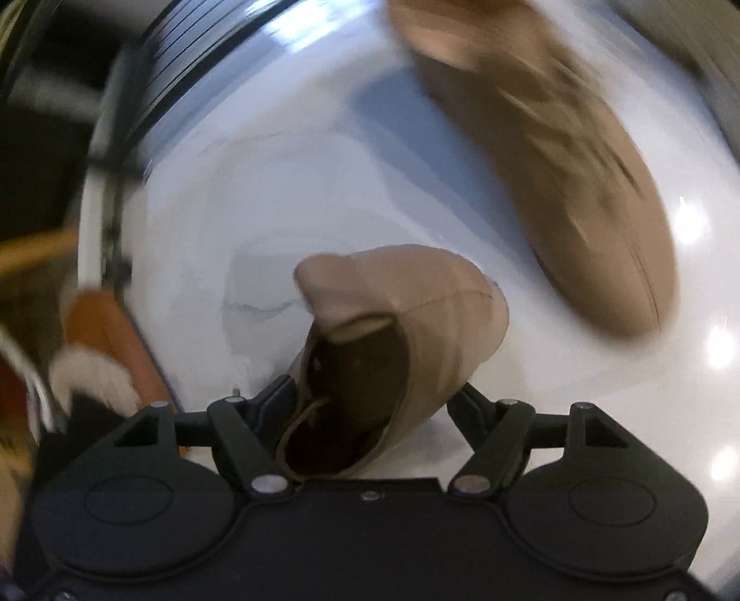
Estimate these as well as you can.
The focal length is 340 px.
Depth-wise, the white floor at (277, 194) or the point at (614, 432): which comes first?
The point at (614, 432).
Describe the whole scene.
Two tan shoes rest on a glossy white floor that reflects bright lights. A black gripper reaches in from the bottom with its fingers on either side of one shoe. Along the left side there is a dark frame and some blurry items, including something orange-brown with a pale fluffy part.
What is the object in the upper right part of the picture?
It is a tan shoe, blurred by motion.
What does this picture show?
A black two-fingered gripper is positioned at a tan shoe on a shiny white floor, with another tan shoe nearby.
